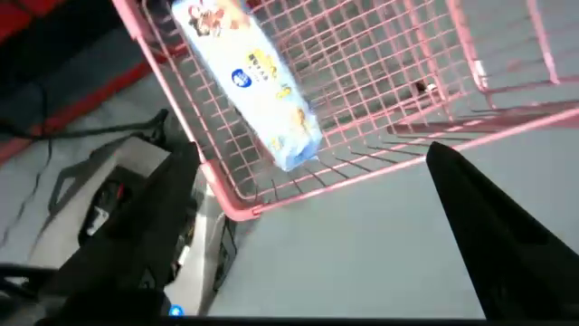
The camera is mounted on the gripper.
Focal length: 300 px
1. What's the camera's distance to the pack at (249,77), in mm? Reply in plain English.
It's about 346 mm away.
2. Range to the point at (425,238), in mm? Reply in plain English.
Somewhere near 960 mm.
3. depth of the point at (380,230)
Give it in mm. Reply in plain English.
Maybe 955 mm.
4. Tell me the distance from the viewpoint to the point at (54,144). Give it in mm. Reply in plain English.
That's 1104 mm.
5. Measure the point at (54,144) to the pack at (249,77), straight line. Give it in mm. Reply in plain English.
Somewhere around 1109 mm.
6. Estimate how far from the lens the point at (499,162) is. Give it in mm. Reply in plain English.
It's roughly 997 mm from the lens.
